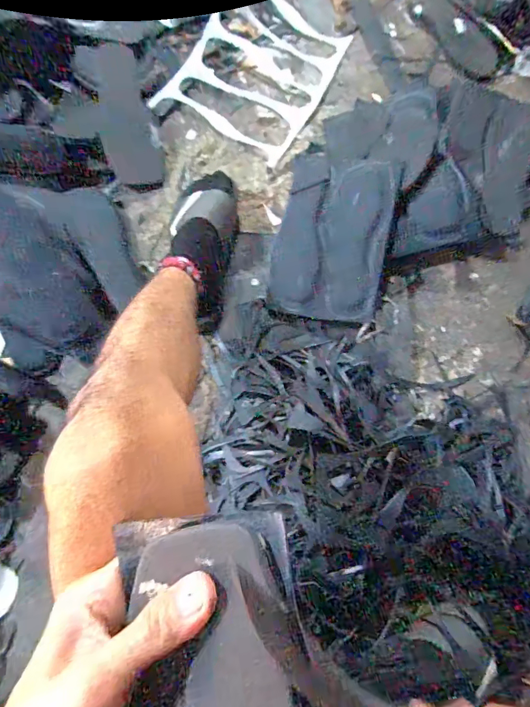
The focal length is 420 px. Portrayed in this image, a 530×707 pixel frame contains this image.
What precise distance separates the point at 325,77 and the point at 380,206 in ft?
1.083

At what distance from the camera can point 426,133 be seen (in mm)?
655

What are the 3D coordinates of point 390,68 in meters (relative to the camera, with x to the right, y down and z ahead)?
(0.233, -0.530, 0.773)

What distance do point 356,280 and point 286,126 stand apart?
1.146ft

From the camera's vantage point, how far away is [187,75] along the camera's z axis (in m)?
0.758

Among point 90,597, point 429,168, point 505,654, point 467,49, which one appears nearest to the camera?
point 90,597

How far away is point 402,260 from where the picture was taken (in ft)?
2.097

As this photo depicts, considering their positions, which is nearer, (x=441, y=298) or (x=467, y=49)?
(x=441, y=298)

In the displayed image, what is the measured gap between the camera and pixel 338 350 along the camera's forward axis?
0.610 metres

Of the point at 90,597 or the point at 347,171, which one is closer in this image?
the point at 90,597

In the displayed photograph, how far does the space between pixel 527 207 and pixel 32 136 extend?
807 millimetres

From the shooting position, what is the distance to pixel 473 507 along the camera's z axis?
0.543 m

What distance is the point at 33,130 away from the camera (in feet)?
2.222

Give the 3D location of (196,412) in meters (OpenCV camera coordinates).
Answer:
(-0.102, 0.087, 0.615)

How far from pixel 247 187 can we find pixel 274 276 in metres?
0.179

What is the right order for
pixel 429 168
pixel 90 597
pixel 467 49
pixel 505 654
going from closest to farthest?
pixel 90 597 < pixel 505 654 < pixel 429 168 < pixel 467 49

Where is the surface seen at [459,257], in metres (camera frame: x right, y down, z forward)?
(0.312, -0.154, 0.667)

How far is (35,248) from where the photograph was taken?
64.7cm

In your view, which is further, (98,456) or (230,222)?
(230,222)

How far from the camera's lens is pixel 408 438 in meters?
0.569

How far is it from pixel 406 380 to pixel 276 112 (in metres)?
0.545

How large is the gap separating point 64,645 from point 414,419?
0.503 meters

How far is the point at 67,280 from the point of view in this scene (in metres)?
0.651
